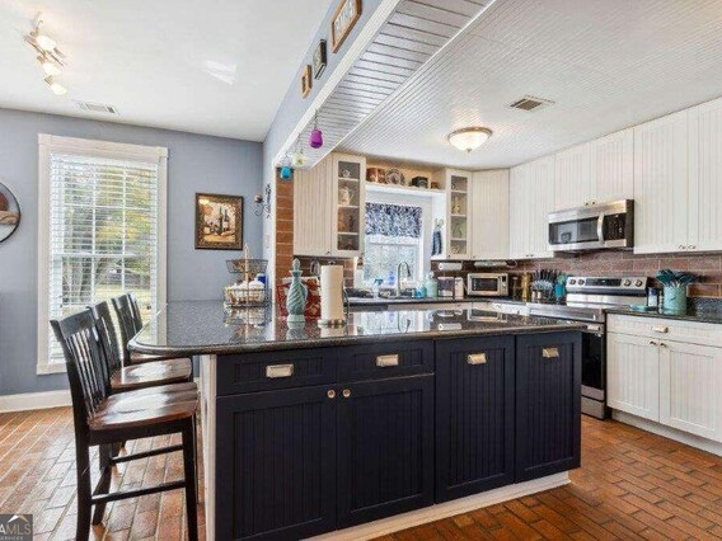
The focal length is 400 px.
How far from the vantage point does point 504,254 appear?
4.80m

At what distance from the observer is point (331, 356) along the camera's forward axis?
1.69 m

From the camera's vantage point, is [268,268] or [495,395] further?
[268,268]

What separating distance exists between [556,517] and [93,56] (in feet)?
12.6

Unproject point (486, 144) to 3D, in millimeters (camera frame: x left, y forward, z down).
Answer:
(-1219, 3914, -1232)

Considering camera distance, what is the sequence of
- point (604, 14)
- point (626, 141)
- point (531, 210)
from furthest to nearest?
point (531, 210)
point (626, 141)
point (604, 14)

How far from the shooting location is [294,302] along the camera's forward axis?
6.91ft

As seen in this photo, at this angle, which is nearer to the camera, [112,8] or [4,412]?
[112,8]

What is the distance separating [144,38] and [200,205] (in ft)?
6.28

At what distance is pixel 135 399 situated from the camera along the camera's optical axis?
1.82 metres

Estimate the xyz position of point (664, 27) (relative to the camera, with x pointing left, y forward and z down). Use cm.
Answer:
(-155, 206, -125)

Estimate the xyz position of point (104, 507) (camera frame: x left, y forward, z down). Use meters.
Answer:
(1.27, 1.98, 1.18)

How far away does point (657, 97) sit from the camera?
288 centimetres

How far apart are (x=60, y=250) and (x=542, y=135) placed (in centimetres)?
457

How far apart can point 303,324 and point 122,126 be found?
3.23 metres

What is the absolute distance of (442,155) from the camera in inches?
171

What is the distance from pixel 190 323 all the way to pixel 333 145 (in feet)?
5.99

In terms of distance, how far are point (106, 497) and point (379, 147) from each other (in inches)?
139

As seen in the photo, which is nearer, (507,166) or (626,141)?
(626,141)

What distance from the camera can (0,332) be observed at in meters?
3.52

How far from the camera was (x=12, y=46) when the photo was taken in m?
2.56

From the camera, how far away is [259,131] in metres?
4.08

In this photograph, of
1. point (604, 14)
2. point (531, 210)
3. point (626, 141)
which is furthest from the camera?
point (531, 210)
